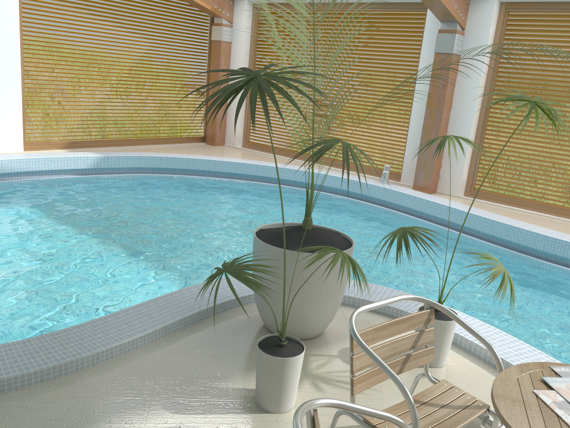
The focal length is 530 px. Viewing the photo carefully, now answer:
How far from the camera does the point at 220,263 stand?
17.5 ft

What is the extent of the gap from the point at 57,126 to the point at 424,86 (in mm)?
11517

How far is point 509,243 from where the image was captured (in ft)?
22.6

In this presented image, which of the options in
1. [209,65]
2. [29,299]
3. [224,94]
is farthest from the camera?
[209,65]

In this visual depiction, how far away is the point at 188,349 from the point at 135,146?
25.4 ft

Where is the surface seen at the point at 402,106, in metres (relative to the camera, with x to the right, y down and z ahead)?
(2.10, -1.93, 9.45)

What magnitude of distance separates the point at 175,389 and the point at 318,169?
6.98 meters

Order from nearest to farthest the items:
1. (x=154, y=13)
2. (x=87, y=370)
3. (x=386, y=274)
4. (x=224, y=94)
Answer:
(x=224, y=94)
(x=87, y=370)
(x=386, y=274)
(x=154, y=13)

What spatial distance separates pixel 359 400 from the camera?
284cm

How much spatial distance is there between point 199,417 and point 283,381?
45cm

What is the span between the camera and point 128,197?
24.7 feet

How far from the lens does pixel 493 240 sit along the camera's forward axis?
23.2ft

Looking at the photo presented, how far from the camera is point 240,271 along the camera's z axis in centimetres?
247

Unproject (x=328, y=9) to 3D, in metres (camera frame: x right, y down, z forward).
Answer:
(0.21, -0.96, 2.49)

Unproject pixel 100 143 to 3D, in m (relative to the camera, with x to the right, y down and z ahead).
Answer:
(-3.46, -1.32, 9.84)

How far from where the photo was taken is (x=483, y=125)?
330 inches

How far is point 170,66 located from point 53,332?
8.90 meters

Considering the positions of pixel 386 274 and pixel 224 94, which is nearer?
pixel 224 94

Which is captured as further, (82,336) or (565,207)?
(565,207)

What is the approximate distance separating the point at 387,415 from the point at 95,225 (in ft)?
16.9

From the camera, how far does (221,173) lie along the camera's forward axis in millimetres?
9514

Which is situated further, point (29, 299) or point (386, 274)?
point (386, 274)

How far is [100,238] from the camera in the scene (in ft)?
18.8
